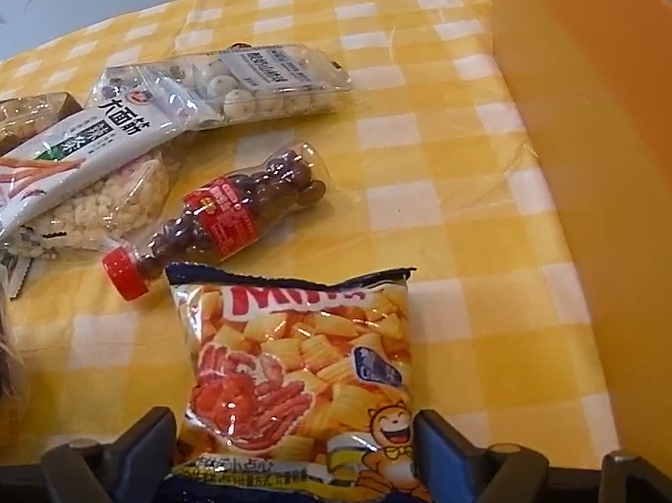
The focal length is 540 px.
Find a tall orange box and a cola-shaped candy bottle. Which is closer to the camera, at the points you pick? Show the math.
Tall orange box: pixel (665, 131), depth ≈ 10.3 cm
Cola-shaped candy bottle: pixel (224, 218), depth ≈ 20.2 cm
Compare the depths: 10.3 < 20.2
Closer to the camera: tall orange box
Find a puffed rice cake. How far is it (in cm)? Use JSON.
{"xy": [116, 204], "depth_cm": 23.0}
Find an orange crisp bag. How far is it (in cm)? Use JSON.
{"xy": [296, 363], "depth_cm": 13.0}
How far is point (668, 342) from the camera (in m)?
0.112
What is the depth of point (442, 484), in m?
0.102
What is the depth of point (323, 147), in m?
0.258
